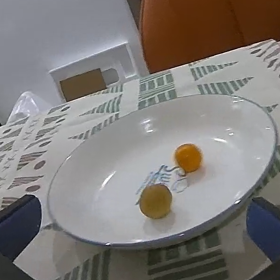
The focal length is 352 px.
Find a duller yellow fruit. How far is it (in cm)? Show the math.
Position in the image: (155, 201)
Edges: (155, 184), (155, 219)
Size in the image = 219 - 184 = 35 px
Real size ≈ 2.8 cm
Depth = focal length · real size / size in the image = 352 · 2.8 / 35 = 28.2 cm
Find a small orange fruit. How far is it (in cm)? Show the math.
Position in the image: (188, 157)
Edges: (185, 144), (192, 172)
Size in the image = √((192 - 185)² + (172 - 144)²) = 29 px
Real size ≈ 2.7 cm
Depth = focal length · real size / size in the image = 352 · 2.7 / 29 = 32.8 cm
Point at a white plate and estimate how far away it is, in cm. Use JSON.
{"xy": [235, 130], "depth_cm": 32.0}
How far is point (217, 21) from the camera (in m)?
0.800
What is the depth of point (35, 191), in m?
0.388
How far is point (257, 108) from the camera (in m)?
0.304
